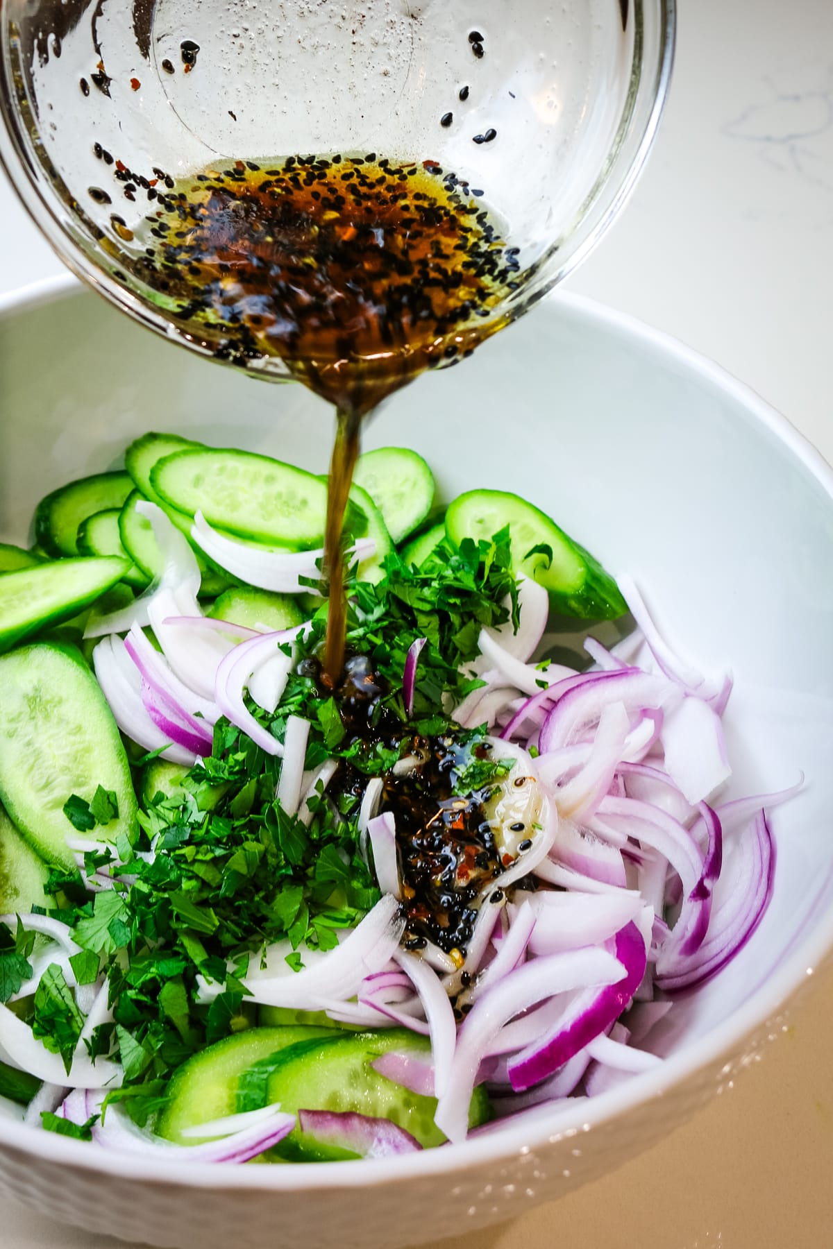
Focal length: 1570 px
* **the white onion sliver at (292, 763) observed depth:** 44 centimeters
* **the green cucumber slice at (348, 1088) → the sliced red onion at (209, 1150) length:** 4 centimeters
* **the green cucumber slice at (348, 1088) or the spot at (35, 852) in front:** the green cucumber slice at (348, 1088)
